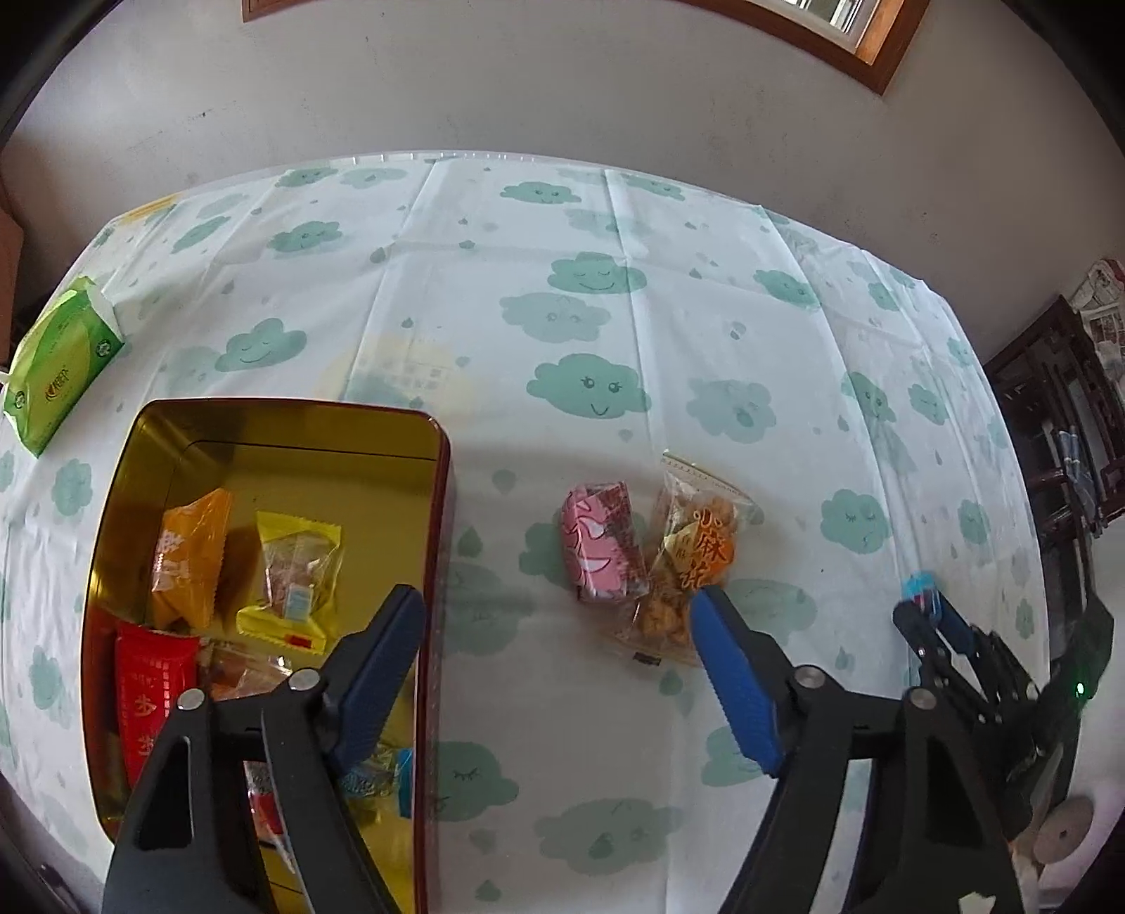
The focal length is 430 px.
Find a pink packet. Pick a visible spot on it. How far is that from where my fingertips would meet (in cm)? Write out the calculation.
Where the fingertips would meet: pixel (559, 590), depth ≈ 13.1 cm
Pink packet: pixel (604, 541), depth ≈ 17.2 cm
Ahead = object depth - fingertip depth = 17.2 - 13.1 = 4.1 cm
Right of the fingertips ≈ 1.8 cm
Down from the fingertips ≈ -0.9 cm
Total distance = √(ahead² + right² + down²) = √(4.1² + 1.8² + (-0.9)²) = 4.6 cm
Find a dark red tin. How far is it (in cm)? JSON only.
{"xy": [440, 533], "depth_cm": 15.4}
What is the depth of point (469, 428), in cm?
21.9
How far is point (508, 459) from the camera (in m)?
0.215
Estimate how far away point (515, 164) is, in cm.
34.0
